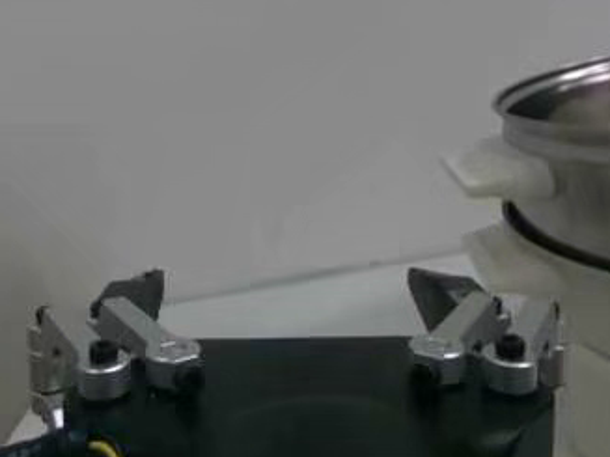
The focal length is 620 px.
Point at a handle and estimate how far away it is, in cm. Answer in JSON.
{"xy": [493, 170], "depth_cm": 33.2}
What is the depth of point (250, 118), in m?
0.69
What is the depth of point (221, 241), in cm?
72.5
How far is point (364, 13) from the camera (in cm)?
66.9
